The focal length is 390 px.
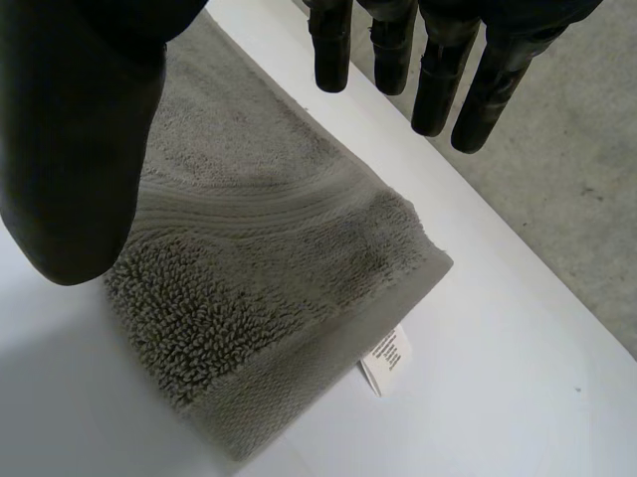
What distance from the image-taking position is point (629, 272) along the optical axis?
0.528 metres

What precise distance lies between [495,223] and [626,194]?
163 mm

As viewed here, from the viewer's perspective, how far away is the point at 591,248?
1.787 ft

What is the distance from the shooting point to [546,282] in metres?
0.528

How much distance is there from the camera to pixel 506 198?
58.8 centimetres

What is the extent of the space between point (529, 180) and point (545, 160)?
3.4cm

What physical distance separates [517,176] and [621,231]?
150mm

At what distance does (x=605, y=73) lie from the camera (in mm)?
494

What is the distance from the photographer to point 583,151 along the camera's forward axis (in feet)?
1.721

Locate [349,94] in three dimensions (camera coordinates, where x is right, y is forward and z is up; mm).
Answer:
(50, 567, 204)

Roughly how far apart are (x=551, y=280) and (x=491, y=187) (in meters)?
0.159

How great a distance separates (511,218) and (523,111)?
154 millimetres

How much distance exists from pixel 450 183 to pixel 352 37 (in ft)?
1.000

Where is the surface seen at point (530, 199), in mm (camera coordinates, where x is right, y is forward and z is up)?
(315, 572, 53)

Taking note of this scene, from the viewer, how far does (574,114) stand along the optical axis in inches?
20.49

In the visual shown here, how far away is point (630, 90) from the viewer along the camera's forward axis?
48.5 centimetres

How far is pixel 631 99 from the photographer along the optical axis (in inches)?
19.15

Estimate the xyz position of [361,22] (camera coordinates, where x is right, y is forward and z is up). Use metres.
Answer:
(0.077, 0.644, 0.353)
